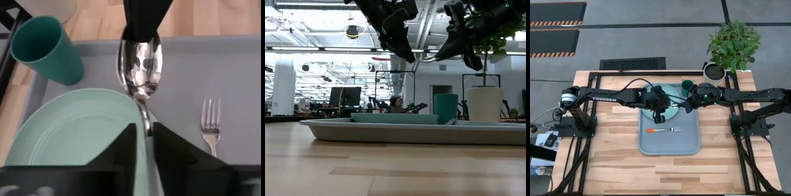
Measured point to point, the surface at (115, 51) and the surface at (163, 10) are 9.0 inches apart.
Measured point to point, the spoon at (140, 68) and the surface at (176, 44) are 8.7 inches apart.
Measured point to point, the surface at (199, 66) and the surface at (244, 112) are 3.8 inches apart.
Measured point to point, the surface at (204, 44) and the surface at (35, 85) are 12.0 inches apart.
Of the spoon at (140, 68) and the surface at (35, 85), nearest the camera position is the spoon at (140, 68).
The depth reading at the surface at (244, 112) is 10.2 inches.
